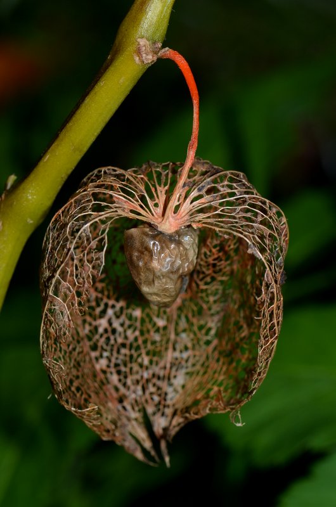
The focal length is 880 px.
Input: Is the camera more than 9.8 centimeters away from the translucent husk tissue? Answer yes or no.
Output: yes
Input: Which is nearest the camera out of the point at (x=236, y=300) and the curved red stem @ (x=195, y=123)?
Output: the curved red stem @ (x=195, y=123)
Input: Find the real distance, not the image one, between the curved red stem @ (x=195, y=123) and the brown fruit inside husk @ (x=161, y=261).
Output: 2.2 centimeters
